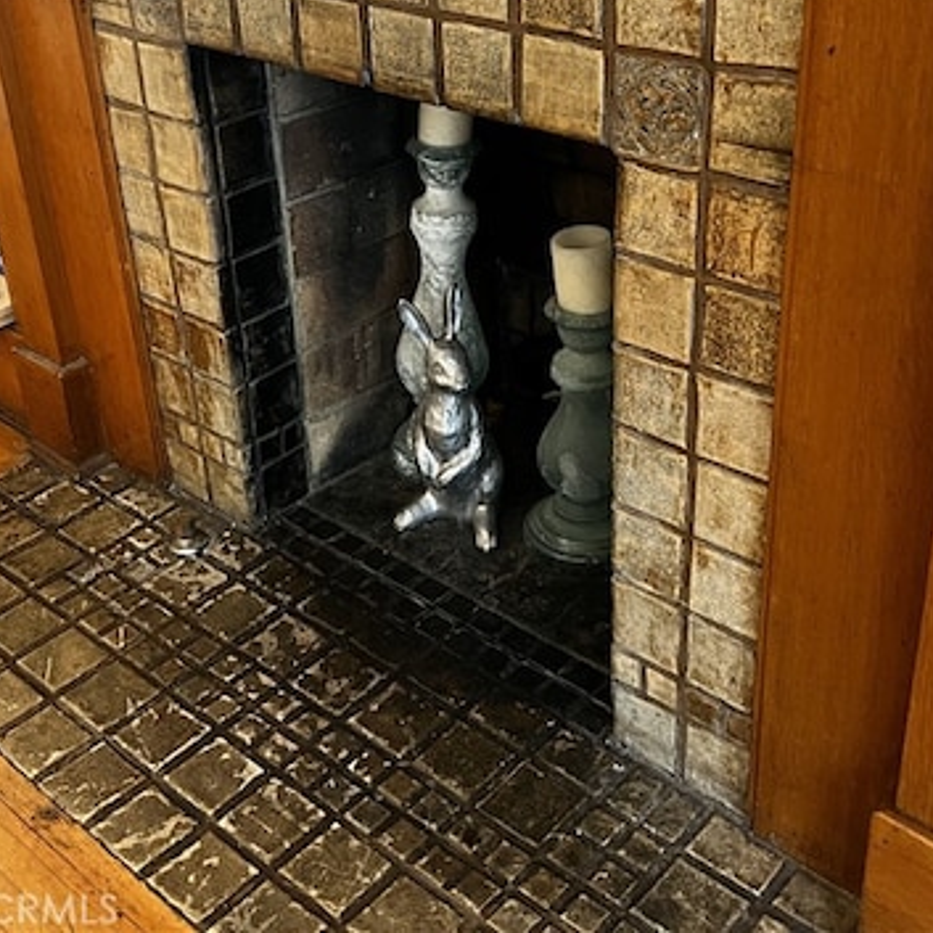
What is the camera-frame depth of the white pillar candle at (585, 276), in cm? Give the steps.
Opposite edges: (581, 225), (581, 316)
Physical size across the view ≈ 11.7 cm
Size in the image = 316 − 225 = 91 px
Focal length ≈ 1360 px
Distance = focal length × physical size ÷ size in the image = 1360 × 11.7 ÷ 91 = 174.9 cm
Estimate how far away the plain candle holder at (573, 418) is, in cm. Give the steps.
Opposite edges: (568, 310), (566, 562)
Physical size across the view ≈ 34.4 cm
Size in the image = √((568 − 566)² + (562 − 310)²) = 252 px
Distance = focal length × physical size ÷ size in the image = 1360 × 34.4 ÷ 252 = 185.7 cm
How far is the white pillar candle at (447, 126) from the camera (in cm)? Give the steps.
Opposite edges: (416, 126), (473, 126)
Physical size across the view ≈ 7.4 cm
Size in the image = 473 − 416 = 57 px
Distance = focal length × physical size ÷ size in the image = 1360 × 7.4 ÷ 57 = 176.6 cm
